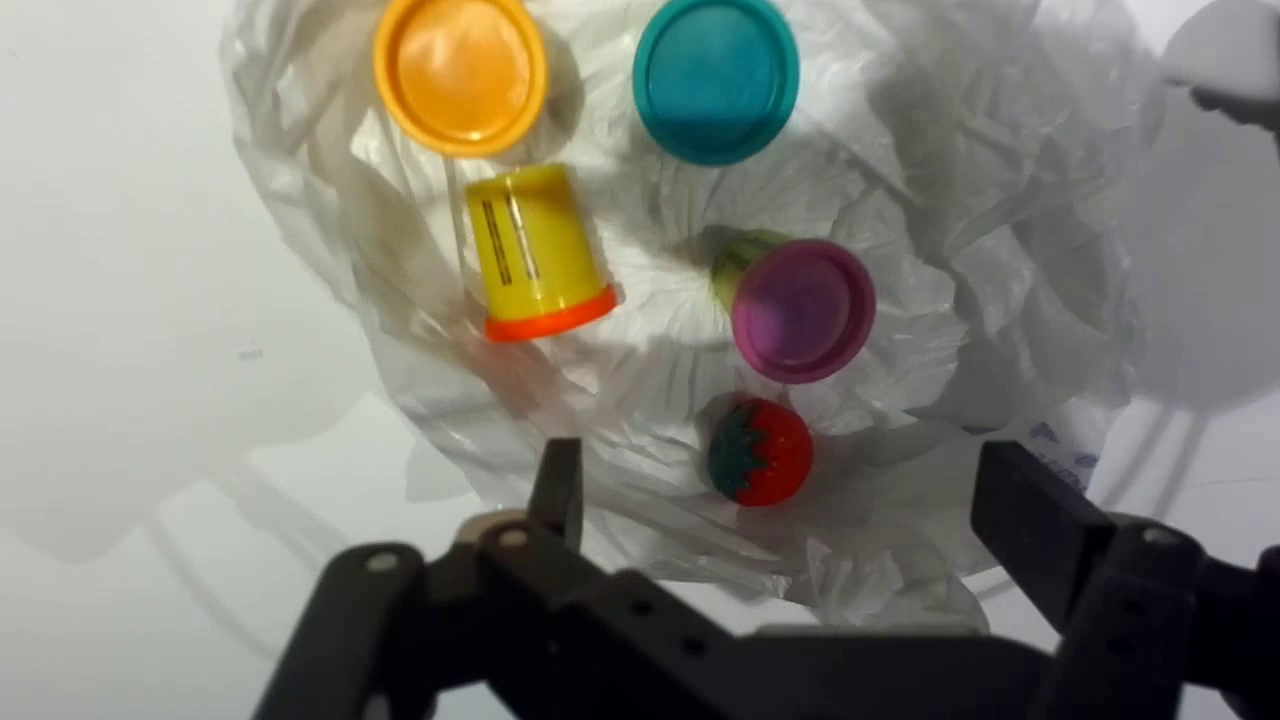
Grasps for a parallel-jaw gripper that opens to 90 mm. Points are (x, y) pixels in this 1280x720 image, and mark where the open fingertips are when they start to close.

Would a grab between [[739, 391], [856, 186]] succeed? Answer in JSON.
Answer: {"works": true}

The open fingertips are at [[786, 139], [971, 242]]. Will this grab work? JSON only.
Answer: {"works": false, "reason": "misses"}

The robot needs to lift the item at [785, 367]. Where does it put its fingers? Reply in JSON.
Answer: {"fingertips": [[710, 349], [866, 228]]}

